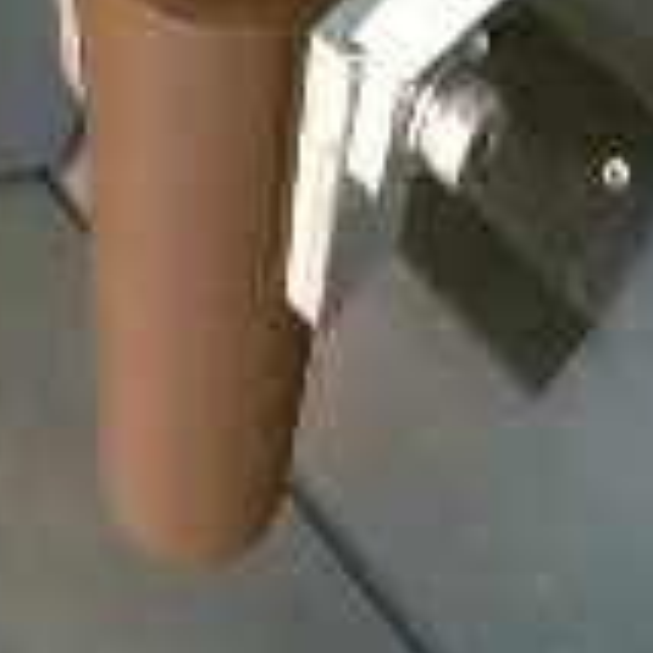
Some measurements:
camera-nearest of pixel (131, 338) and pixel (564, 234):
Pixel (131, 338)
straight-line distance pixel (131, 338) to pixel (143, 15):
48 mm
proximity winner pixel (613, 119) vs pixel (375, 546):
Pixel (613, 119)
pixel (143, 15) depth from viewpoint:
114 mm
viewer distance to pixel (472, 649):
481 mm
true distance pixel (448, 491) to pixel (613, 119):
151 mm
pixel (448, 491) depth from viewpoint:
481 mm
